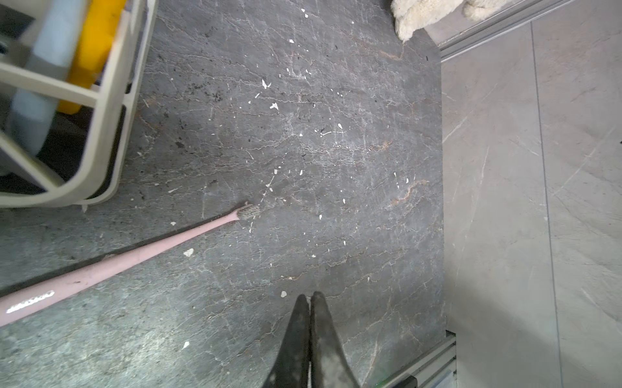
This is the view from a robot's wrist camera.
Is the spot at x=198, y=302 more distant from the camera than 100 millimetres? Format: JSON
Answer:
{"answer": true}
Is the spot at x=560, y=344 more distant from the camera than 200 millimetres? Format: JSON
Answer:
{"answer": true}
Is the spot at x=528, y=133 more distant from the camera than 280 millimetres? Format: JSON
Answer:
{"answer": true}
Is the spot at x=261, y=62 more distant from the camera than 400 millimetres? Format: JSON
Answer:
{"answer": false}
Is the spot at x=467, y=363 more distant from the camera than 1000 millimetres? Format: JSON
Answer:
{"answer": false}
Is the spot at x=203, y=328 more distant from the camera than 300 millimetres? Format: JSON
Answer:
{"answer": false}
